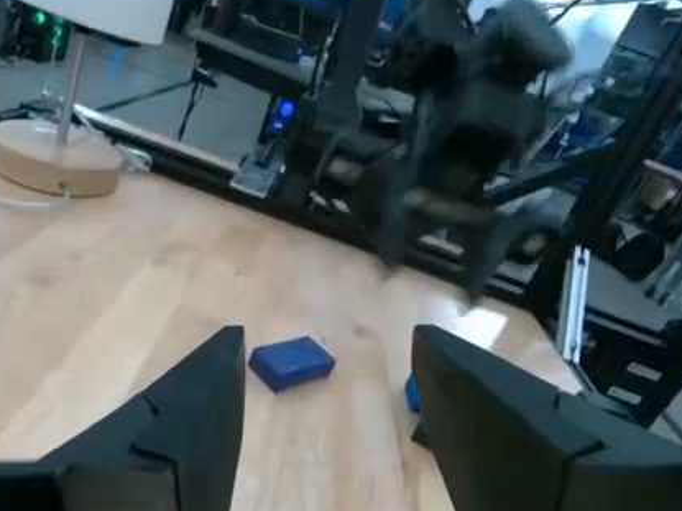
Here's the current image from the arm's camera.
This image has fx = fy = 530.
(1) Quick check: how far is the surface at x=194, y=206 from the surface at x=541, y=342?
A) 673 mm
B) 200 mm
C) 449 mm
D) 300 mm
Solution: C
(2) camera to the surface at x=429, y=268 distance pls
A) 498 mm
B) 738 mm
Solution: B
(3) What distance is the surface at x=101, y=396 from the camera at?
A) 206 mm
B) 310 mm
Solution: B
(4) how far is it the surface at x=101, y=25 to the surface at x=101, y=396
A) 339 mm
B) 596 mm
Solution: A
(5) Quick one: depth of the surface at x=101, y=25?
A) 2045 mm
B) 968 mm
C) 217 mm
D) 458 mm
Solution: D
